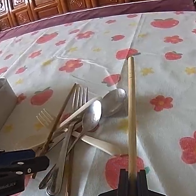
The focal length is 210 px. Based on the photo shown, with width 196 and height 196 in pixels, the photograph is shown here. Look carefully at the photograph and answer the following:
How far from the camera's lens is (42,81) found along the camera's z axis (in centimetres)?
44.9

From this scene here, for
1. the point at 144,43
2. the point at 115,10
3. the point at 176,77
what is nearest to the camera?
the point at 176,77

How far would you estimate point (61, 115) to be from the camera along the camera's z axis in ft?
1.11

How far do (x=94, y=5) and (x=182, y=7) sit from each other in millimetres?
604

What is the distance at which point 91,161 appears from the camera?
0.841 ft

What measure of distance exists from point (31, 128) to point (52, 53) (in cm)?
27.5

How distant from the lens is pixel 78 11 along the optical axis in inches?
51.33

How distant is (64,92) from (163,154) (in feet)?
0.74

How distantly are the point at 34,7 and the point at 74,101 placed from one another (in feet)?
4.47

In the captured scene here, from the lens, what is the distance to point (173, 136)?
25.1 centimetres

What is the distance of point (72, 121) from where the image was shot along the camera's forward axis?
12.22 inches

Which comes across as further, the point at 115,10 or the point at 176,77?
the point at 115,10

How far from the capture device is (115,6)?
116.7 centimetres

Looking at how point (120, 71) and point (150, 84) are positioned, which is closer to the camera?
point (150, 84)

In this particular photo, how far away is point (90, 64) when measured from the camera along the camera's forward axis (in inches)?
17.59

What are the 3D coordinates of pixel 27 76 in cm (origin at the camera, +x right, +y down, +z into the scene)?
(-17.5, -5.5, 49.3)

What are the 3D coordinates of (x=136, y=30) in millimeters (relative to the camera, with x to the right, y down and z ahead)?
(96, -181, 532)
